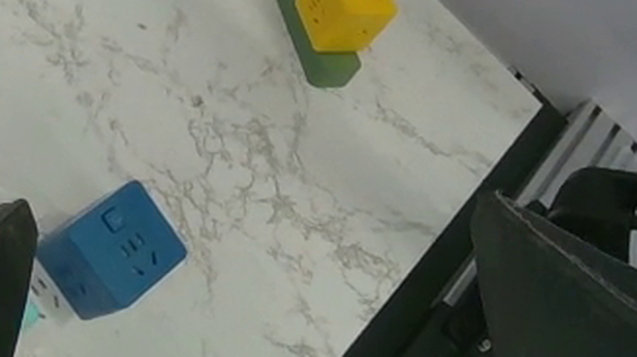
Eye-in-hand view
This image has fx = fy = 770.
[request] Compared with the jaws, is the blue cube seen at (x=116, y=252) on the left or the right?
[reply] Left!
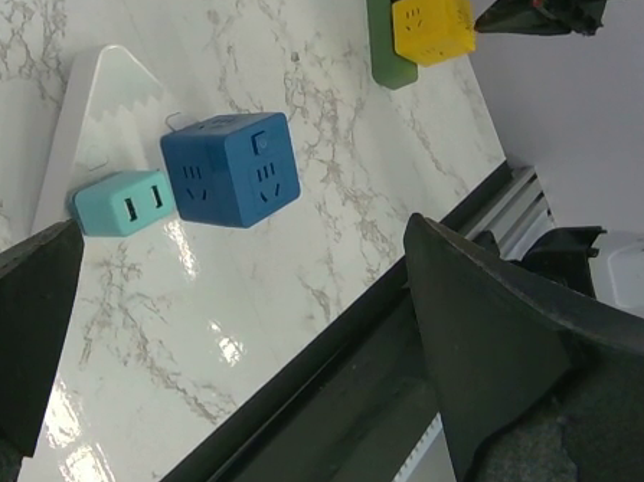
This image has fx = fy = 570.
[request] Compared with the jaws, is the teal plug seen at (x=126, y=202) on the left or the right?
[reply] Left!
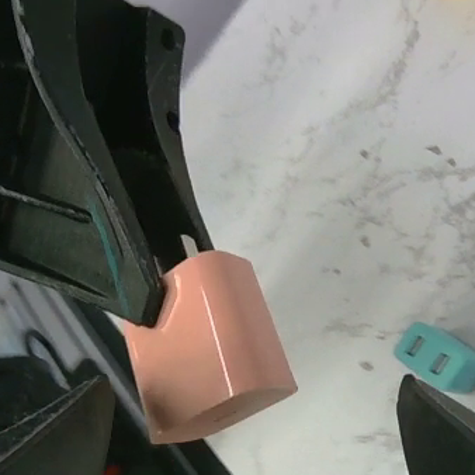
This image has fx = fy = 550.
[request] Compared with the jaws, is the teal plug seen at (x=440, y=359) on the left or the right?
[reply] Right!
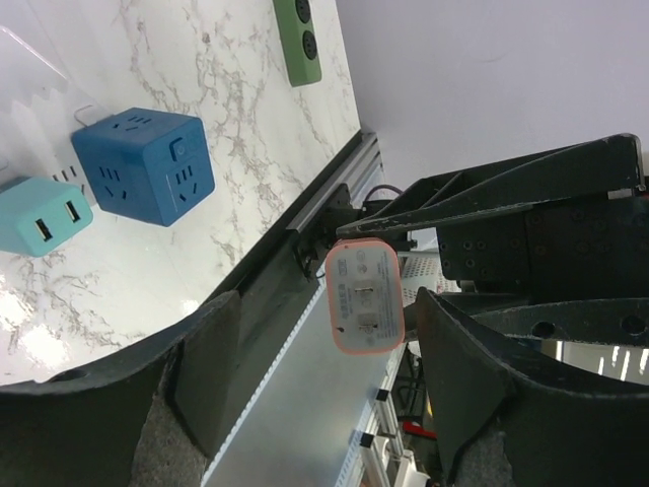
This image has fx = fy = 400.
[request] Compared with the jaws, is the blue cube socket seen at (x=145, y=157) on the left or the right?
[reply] Left!
